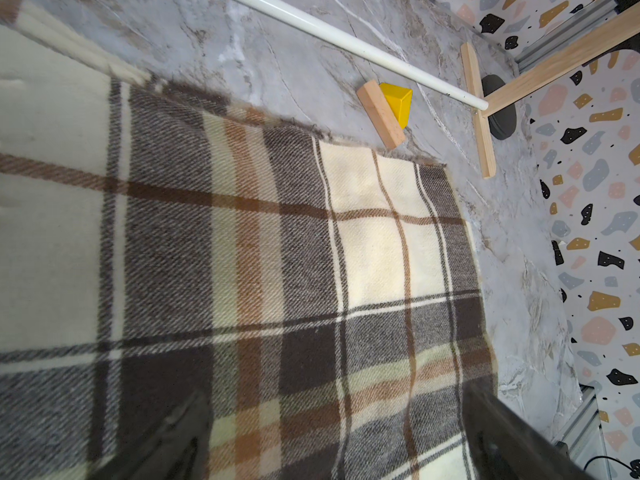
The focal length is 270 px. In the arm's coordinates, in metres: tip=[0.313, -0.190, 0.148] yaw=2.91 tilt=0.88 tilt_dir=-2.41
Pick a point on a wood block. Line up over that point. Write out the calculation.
Wood block: pixel (369, 94)
Spot straight below the gripper: (253, 362)
Gap right in the picture ≈ 0.113 m
Gap up in the picture ≈ 0.247 m
Picture right, in the arm's axes = (cos(yaw), sin(yaw)) = (cos(2.91), sin(2.91)) = (-0.973, 0.230)
Picture up, in the arm's axes = (-sin(yaw), cos(yaw)) = (-0.230, -0.973)
Move = gap right * picture right + gap up * picture up = 0.113 * (-0.973, 0.230) + 0.247 * (-0.230, -0.973) = (-0.167, -0.214) m
Goal = tip + move = (0.313, -0.190) + (-0.167, -0.214) = (0.146, -0.404) m
Distance to move = sqrt((-0.167)^2 + (-0.214)^2) = 0.271 m
Lined up before moving (within 0.02 m)? 0.271 >= 0.02, so no
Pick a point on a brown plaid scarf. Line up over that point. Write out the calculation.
Brown plaid scarf: pixel (228, 257)
Spot straight below the gripper: (253, 362)
Gap right in the picture ≈ -0.022 m
Gap up in the picture ≈ 0.061 m
Picture right, in the arm's axes = (cos(yaw), sin(yaw)) = (cos(2.91), sin(2.91)) = (-0.973, 0.230)
Picture up, in the arm's axes = (-sin(yaw), cos(yaw)) = (-0.230, -0.973)
Move = gap right * picture right + gap up * picture up = -0.022 * (-0.973, 0.230) + 0.061 * (-0.230, -0.973) = (0.007, -0.064) m
Goal = tip + move = (0.313, -0.190) + (0.007, -0.064) = (0.320, -0.254) m
Distance to move = sqrt(0.007^2 + (-0.064)^2) = 0.064 m
Lined up before moving (within 0.02 m)? 0.064 >= 0.02, so no
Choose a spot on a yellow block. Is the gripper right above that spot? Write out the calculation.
Yellow block: pixel (399, 95)
Spot straight below the gripper: (253, 362)
Gap right in the picture ≈ 0.149 m
Gap up in the picture ≈ 0.255 m
Picture right, in the arm's axes = (cos(yaw), sin(yaw)) = (cos(2.91), sin(2.91)) = (-0.973, 0.230)
Picture up, in the arm's axes = (-sin(yaw), cos(yaw)) = (-0.230, -0.973)
Move = gap right * picture right + gap up * picture up = 0.149 * (-0.973, 0.230) + 0.255 * (-0.230, -0.973) = (-0.204, -0.214) m
Goal = tip + move = (0.313, -0.190) + (-0.204, -0.214) = (0.109, -0.404) m
Distance to move = sqrt((-0.204)^2 + (-0.214)^2) = 0.296 m
Lined up (within 0.02 m)? 0.296 >= 0.02, so no
